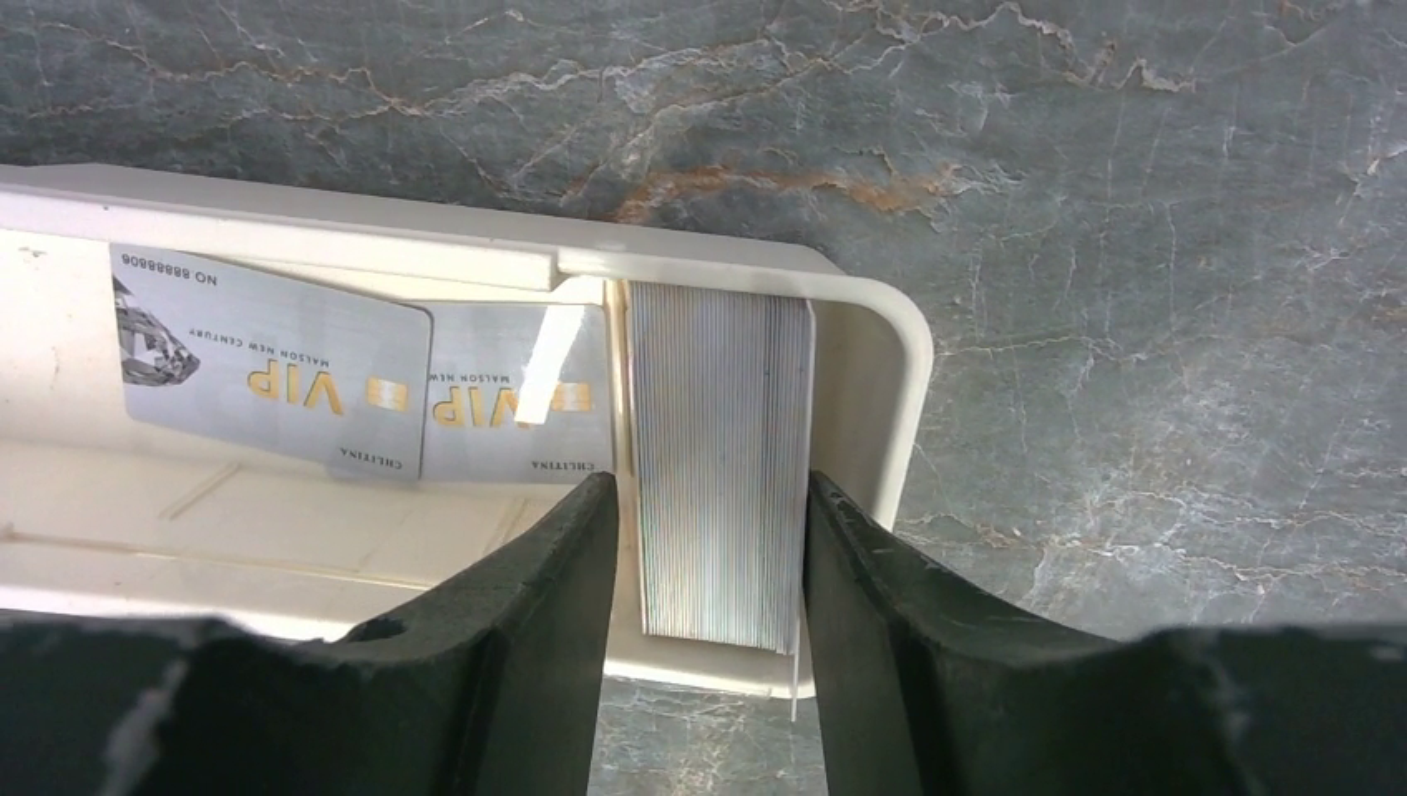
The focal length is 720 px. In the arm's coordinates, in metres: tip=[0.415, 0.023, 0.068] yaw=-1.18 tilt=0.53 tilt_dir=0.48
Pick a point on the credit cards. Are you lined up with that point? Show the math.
Credit cards: pixel (722, 465)
Going straight down, the gripper lands at: (705, 489)
Error right in the image ≈ 0.004 m
Error up in the image ≈ 0.010 m
Image right, in the arm's axes = (cos(yaw), sin(yaw)) = (cos(-1.18), sin(-1.18)) = (0.381, -0.925)
Image up, in the arm's axes = (-sin(yaw), cos(yaw)) = (0.925, 0.381)
Move = error right × image right + error up × image up = 0.004 × (0.381, -0.925) + 0.010 × (0.925, 0.381) = (0.011, 0.000) m
New position = tip + move = (0.415, 0.023) + (0.011, 0.000) = (0.426, 0.023) m
Distance to move = √(0.011² + 0.000²) = 0.011 m
Lined up (within 0.02 m)? 0.011 < 0.02, so yes
